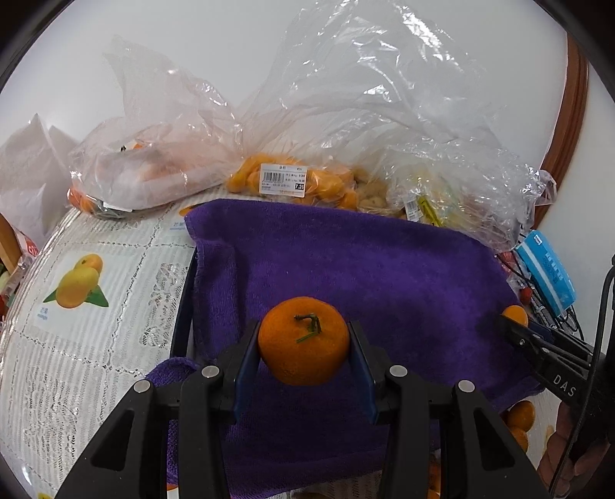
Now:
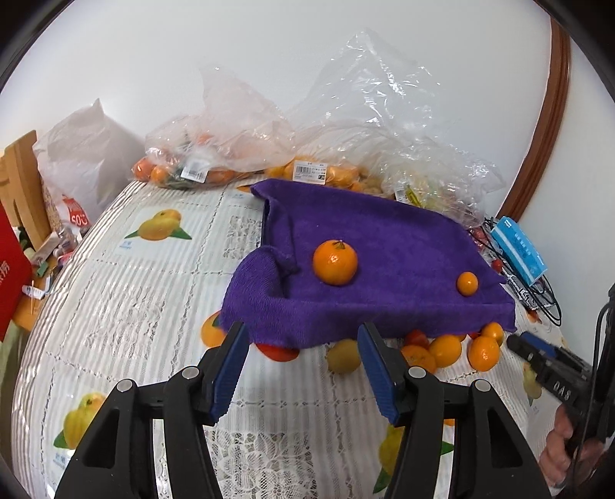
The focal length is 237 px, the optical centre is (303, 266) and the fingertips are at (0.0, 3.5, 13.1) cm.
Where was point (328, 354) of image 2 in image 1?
out of view
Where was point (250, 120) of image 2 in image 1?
[179, 114]
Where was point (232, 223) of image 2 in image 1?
[160, 277]
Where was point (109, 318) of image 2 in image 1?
[35, 416]
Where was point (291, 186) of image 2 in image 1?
[248, 209]
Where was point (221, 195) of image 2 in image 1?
[155, 227]
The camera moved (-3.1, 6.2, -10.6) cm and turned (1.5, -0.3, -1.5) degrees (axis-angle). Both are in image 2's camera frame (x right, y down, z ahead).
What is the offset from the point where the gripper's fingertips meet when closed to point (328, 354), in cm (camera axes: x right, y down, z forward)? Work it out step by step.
Match in image 1: out of view, so can't triangulate
Depth by eye ≈ 17.2 cm
Right of the camera ≈ 1.9 cm
Down from the camera ≈ 6.7 cm
Offset = (right, down, depth) - fingertips = (1.9, 6.7, 17.2) - (0.0, 3.5, 13.1) = (1.9, 3.2, 4.1) cm
Would the fingertips close on that exact spot? no
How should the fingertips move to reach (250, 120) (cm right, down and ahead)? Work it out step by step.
Match in image 1: (179, 114)
Lens distortion: too large to triangulate
Depth by eye ≈ 24.1 cm
Right of the camera ≈ -6.4 cm
Down from the camera ≈ -17.7 cm
Offset = (right, down, depth) - fingertips = (-6.4, -17.7, 24.1) - (0.0, 3.5, 13.1) = (-6.4, -21.2, 11.0) cm
Would the fingertips close on that exact spot? no
